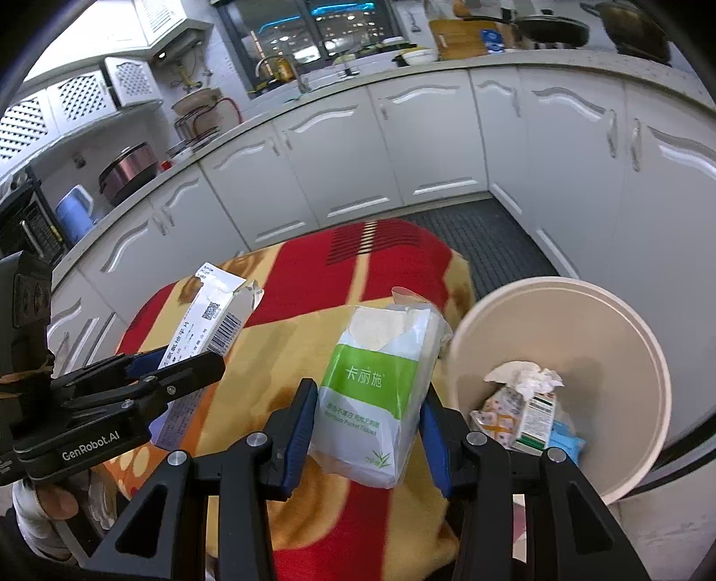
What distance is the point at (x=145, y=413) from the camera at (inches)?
The depth is 3.5 inches.

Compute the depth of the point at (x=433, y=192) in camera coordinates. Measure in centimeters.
It's 125.8 centimeters away.

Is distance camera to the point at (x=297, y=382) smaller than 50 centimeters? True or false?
True.

